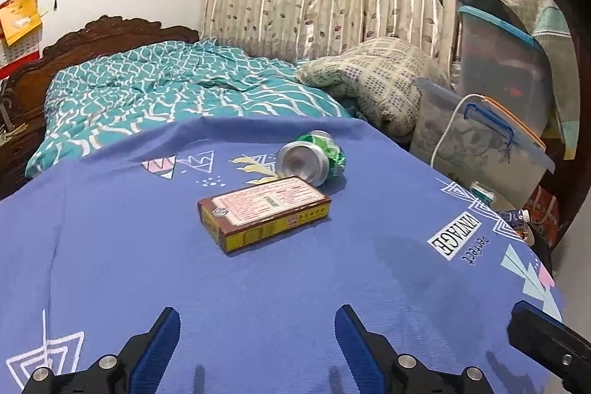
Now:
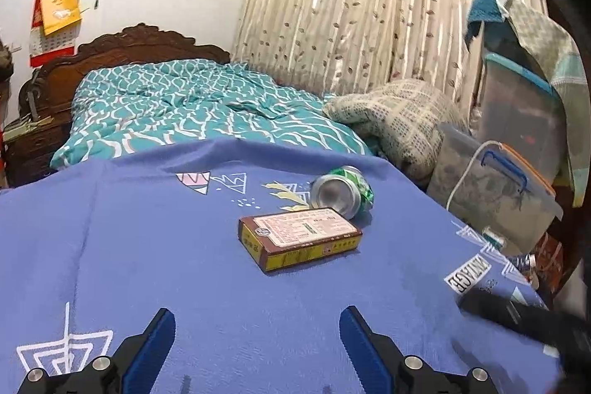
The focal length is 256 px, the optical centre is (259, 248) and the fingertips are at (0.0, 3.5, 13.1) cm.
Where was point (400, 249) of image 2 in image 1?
[376, 213]
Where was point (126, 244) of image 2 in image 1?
[93, 243]
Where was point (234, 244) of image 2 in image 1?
[197, 227]
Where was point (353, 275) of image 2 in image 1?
[325, 246]
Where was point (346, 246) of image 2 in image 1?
[314, 215]
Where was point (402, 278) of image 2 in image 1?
[380, 244]
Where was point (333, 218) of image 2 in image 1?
[298, 187]
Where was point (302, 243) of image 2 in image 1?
[262, 218]
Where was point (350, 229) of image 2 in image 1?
[317, 196]
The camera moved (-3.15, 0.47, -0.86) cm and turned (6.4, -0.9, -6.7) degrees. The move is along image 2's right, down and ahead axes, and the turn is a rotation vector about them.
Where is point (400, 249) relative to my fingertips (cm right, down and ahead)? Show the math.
Same point in image 1: (376, 213)
Lens distortion: too large to triangulate
Estimated depth ≈ 29.5 cm
Right of the camera ≈ 18.2 cm
Down from the camera ≈ 0.2 cm
From the fingertips = (right, down, depth) - fingertips = (18.2, 0.2, 29.5) - (0.0, 3.5, 13.1) = (18.2, -3.3, 16.4) cm
Would the fingertips close on that exact spot? no
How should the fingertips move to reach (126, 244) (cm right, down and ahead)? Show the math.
Same point in image 1: (93, 243)
Lens distortion: too large to triangulate
Estimated depth ≈ 23.3 cm
Right of the camera ≈ -13.4 cm
Down from the camera ≈ -0.4 cm
From the fingertips = (right, down, depth) - fingertips = (-13.4, -0.4, 23.3) - (0.0, 3.5, 13.1) = (-13.4, -3.9, 10.2) cm
Would the fingertips close on that exact spot? no
